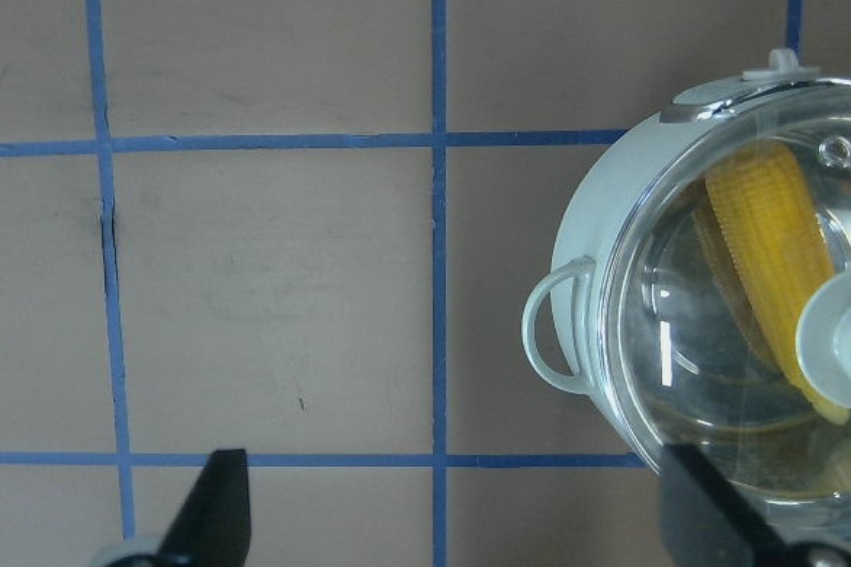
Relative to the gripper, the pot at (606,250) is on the right.
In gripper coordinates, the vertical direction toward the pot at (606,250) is up.
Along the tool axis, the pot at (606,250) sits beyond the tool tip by 7.5in.
